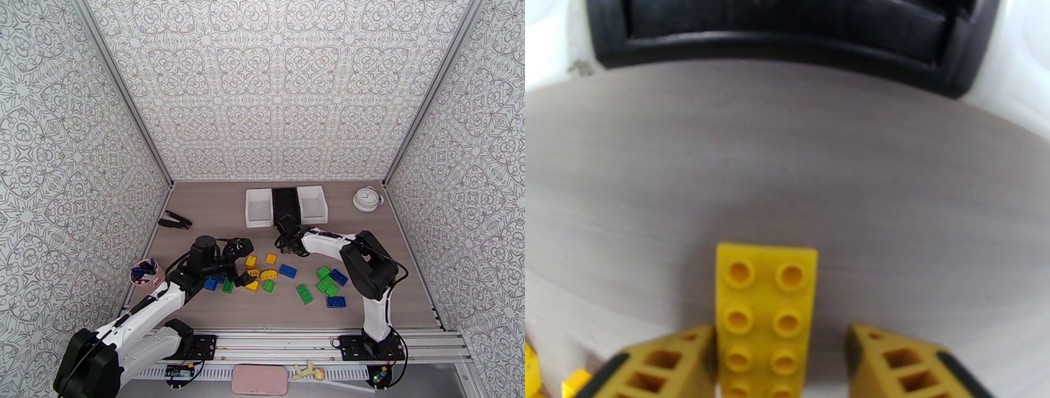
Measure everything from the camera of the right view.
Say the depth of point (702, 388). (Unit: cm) About 6.4 cm.
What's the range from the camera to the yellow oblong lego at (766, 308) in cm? About 7.7 cm.
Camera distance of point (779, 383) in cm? About 7.6 cm.
